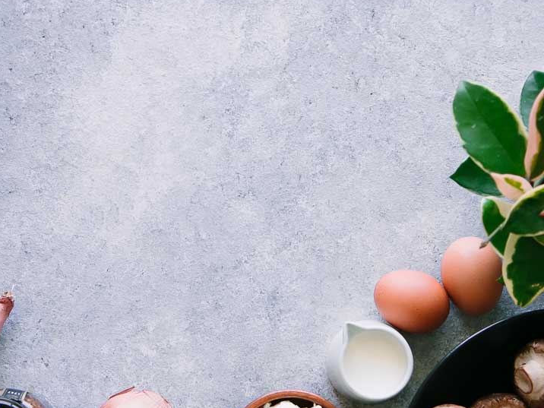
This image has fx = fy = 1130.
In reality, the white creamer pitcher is 2.6 in wide.
